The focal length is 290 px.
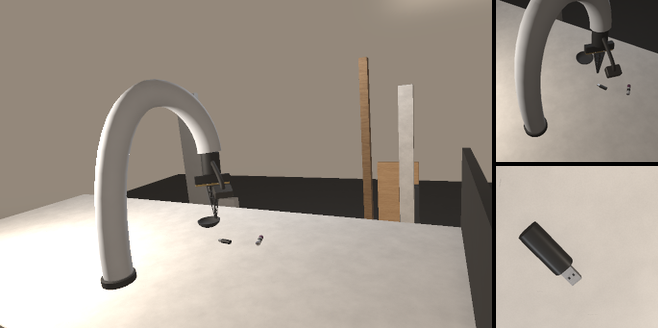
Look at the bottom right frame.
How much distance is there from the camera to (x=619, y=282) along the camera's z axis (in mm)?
200

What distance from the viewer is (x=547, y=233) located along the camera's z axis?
178 millimetres

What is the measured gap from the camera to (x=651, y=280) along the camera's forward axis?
0.662 feet

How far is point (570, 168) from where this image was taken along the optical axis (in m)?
0.17

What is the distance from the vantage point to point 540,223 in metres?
0.18

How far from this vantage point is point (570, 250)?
0.19m

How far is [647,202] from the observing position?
0.18m
